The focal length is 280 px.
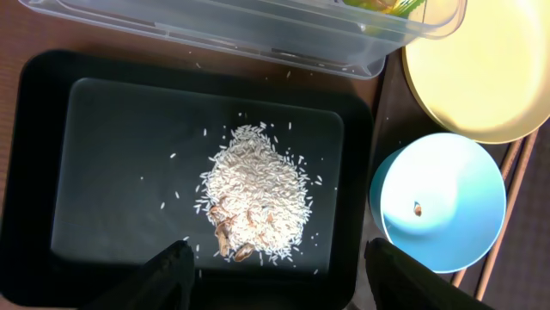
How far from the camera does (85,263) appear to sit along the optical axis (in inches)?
9.38

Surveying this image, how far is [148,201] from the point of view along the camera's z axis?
0.246 meters

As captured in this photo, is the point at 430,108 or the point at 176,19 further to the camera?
the point at 430,108

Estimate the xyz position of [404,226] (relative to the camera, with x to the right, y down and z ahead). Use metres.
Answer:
(0.127, 0.071, 0.278)

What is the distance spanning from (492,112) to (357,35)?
0.637 ft

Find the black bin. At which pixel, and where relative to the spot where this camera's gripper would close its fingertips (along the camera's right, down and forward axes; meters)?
(39, 156), offset (-0.184, -0.033, 0.120)

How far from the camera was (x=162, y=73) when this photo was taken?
0.224 m

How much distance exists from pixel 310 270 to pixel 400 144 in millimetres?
154

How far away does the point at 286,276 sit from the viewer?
26.4cm

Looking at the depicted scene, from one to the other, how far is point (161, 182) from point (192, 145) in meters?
0.043

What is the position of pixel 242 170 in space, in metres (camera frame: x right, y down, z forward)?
(-0.031, 0.014, 0.253)

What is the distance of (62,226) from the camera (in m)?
0.235

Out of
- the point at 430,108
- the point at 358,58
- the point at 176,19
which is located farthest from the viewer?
the point at 430,108

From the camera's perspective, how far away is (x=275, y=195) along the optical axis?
0.260 metres

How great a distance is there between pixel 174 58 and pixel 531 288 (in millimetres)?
440

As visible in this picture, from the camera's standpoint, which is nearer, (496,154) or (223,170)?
(223,170)

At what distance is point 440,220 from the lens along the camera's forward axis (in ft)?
0.923

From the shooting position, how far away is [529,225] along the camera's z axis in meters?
0.302
